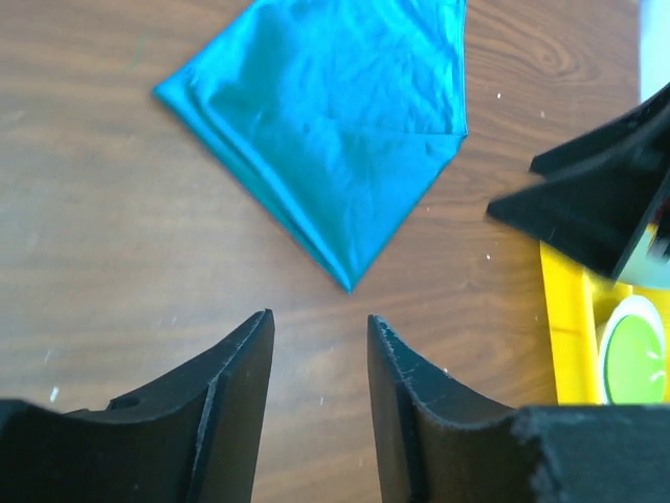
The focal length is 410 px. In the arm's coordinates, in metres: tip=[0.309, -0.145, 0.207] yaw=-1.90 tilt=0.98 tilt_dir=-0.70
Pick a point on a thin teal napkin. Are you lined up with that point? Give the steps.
Thin teal napkin: pixel (329, 102)
Going straight down, the gripper lands at: (207, 295)
Gap right in the image ≈ 0.104 m
Gap up in the image ≈ 0.173 m
Image right, in the arm's axes = (cos(yaw), sin(yaw)) = (cos(-1.90), sin(-1.90)) = (-0.323, -0.946)
Image up, in the arm's axes = (-sin(yaw), cos(yaw)) = (0.946, -0.323)
Move = gap right · image right + gap up · image up = 0.104 · (-0.323, -0.946) + 0.173 · (0.946, -0.323) = (0.130, -0.154) m
New position = tip + move = (0.309, -0.145) + (0.130, -0.154) = (0.439, -0.299) m
Distance to move = √(0.130² + (-0.154)²) = 0.202 m
Lined up (within 0.02 m)? 0.202 ≥ 0.02, so no
